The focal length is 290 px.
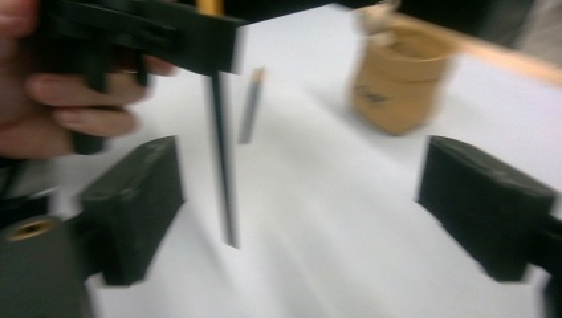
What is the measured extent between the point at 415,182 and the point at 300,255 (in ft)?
0.371

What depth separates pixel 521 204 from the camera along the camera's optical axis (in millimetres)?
63

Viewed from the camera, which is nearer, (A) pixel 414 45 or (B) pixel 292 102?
(A) pixel 414 45

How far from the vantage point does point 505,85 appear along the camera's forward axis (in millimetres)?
328

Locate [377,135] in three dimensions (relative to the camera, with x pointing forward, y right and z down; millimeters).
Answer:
(275, 92, -22)

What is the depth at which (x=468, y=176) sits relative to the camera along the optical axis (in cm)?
7.7

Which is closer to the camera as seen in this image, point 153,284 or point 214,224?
point 153,284

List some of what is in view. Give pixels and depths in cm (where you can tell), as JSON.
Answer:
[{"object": "pencil shaft", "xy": [223, 172]}, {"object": "cup", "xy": [398, 80], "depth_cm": 23.6}]

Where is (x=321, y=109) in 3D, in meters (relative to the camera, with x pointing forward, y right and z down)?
(0.312, 0.044, -0.054)

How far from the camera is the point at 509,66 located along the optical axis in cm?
39.1

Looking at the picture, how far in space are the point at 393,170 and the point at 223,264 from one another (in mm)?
154

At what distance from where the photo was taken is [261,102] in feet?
1.070

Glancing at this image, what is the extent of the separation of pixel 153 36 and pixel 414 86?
20.0 cm

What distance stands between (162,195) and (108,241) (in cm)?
1.9

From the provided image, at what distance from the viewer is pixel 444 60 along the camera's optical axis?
222 mm

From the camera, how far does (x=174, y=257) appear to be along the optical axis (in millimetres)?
194

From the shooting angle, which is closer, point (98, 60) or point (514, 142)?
point (98, 60)

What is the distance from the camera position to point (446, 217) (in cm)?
8.6
